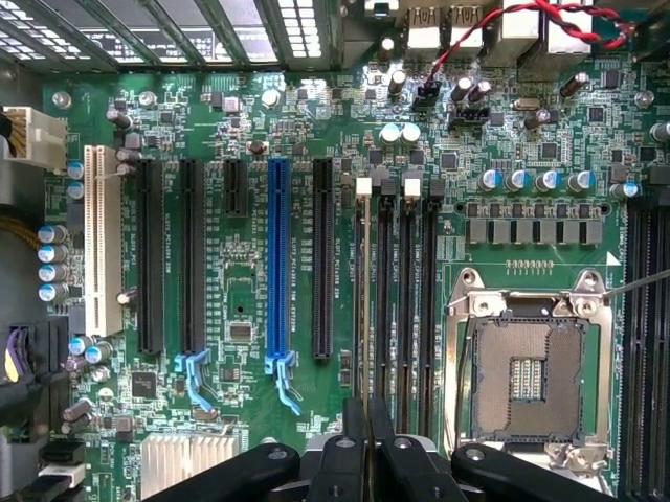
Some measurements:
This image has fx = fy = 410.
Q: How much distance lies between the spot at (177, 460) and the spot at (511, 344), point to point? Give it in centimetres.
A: The distance separating the spot at (177, 460) and the spot at (511, 344) is roughly 16.6 centimetres.
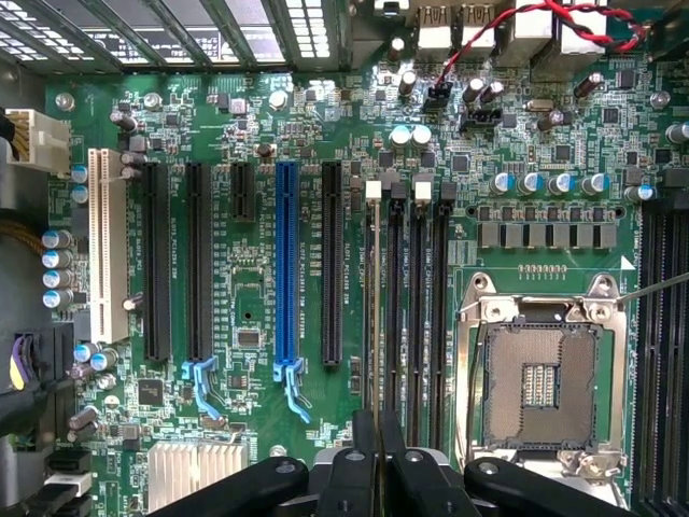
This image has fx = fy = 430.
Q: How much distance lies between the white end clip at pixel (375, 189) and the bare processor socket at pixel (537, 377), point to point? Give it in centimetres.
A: The distance separating the white end clip at pixel (375, 189) and the bare processor socket at pixel (537, 377) is roughly 11.5 centimetres.
